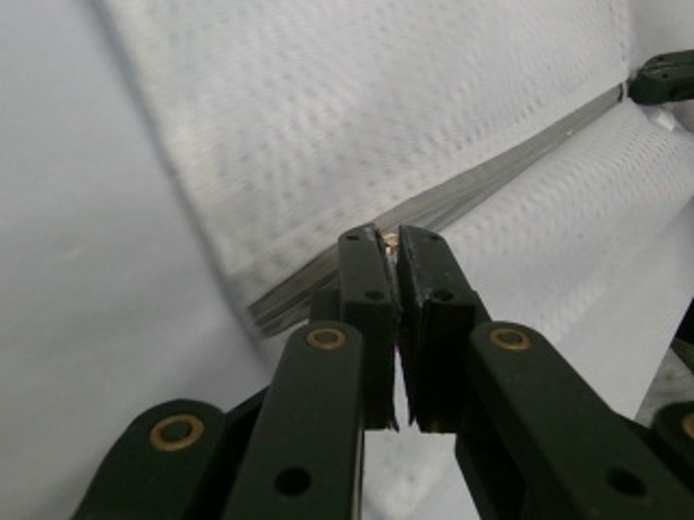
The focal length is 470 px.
In this picture, how far from the camera is the spot at pixel <538, 258> (millimeters)? Tell me briefly.
Depth: 189 mm.
how far away is the zipper at <489, 183> from the camera in this shot
Give it in millimeters. Tell me briefly.
The depth is 187 mm.
What's the range from the camera to the spot at pixel <24, 425> (millimeters)? Tell me briefly.
Roughly 92 mm from the viewpoint.
